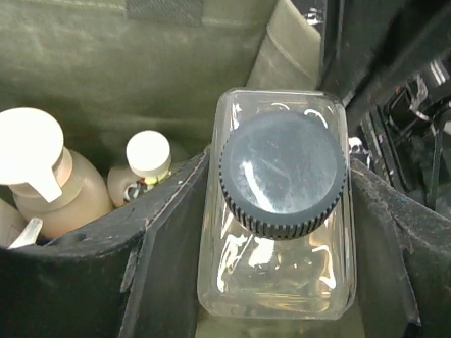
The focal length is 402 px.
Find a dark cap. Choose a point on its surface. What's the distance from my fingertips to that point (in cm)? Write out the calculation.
Where the fingertips would meet: pixel (279, 166), depth ≈ 14.9 cm
Dark cap: pixel (282, 173), depth ≈ 10.8 cm
Forward = object depth - fingertip depth = 10.8 - 14.9 = -4.1 cm
Right of the fingertips ≈ 0.1 cm
Down from the fingertips ≈ -0.3 cm
Straight-line distance = sqrt(forward^2 + right^2 + down^2) = sqrt((-4.1)^2 + 0.1^2 + (-0.3)^2) = 4.1 cm
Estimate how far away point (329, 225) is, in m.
0.117
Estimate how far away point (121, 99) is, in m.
0.274
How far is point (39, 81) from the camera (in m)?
0.248
